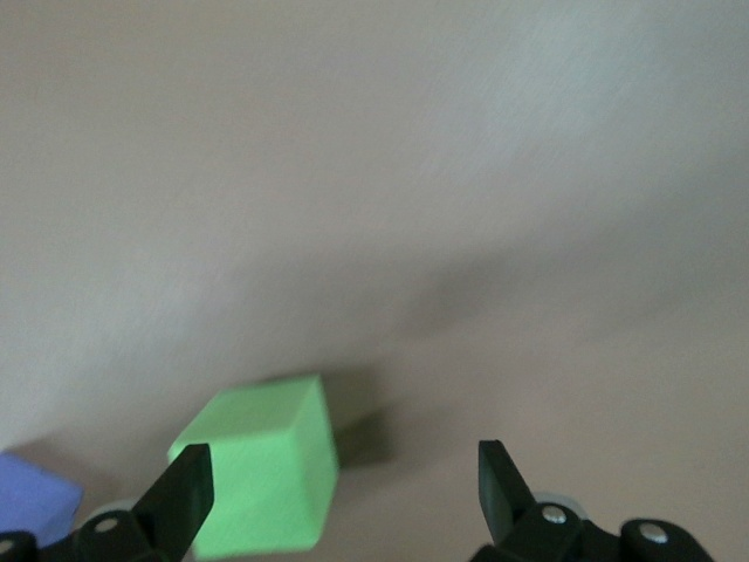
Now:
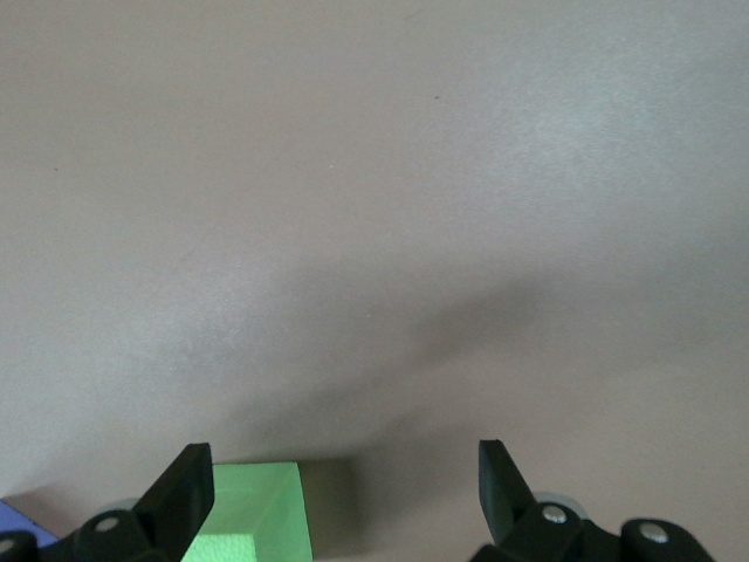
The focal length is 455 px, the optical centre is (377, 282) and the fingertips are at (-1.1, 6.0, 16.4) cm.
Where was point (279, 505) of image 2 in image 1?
[307, 415]
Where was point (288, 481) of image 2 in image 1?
[310, 398]
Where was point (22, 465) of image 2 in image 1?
[25, 412]
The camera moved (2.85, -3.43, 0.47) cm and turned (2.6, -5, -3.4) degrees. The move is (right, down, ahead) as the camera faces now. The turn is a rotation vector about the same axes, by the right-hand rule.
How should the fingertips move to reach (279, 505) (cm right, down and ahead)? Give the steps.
In image 1: (307, 415)
Lens distortion: small
Without the rotation = (307, 415) rotated by (-2.6, 5, 3.4) degrees = (338, 433)
Disparity in y = 433 - 505 = -72 px
Pixels from centre = 433 - 282 = 151 px
Depth = (focal length * move down - pixels from centre * move ahead) / disparity = (455 * (-3.43) - 151 * 0.47) / (-72) = (-1560.65 - 70.97) / (-72) = -1631.62 / (-72) = 22.7 cm
Right of the camera = (x - centre x) * depth / focal length = (279 - 377) * 22.7 / 455 = -4.9 cm
Down from the camera = (y - centre y) * depth / focal length = (505 - 282) * 22.7 / 455 = 11.1 cm
From the fingertips = (right, down, depth) - fingertips = (-4.9, 11.1, 22.7) - (-1.1, 6.0, 16.4) = (-3.8, 5.1, 6.3) cm
Between the fingers? no
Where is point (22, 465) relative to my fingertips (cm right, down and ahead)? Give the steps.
In image 1: (25, 412)
Lens distortion: small
Without the rotation = (25, 412) rotated by (-2.6, 5, 3.4) degrees = (74, 407)
Disparity in y = 407 - 465 = -58 px
Pixels from centre = 407 - 282 = 125 px
Depth = (focal length * move down - pixels from centre * move ahead) / disparity = (455 * (-3.43) - 125 * 0.47) / (-58) = (-1560.65 - 58.75) / (-58) = -1619.4 / (-58) = 27.9 cm
Right of the camera ≈ -22.0 cm
Down from the camera ≈ 11.3 cm
From the fingertips = (right, down, depth) - fingertips = (-22.0, 11.3, 27.9) - (-1.1, 6.0, 16.4) = (-20.9, 5.3, 11.5) cm
Between the fingers? no
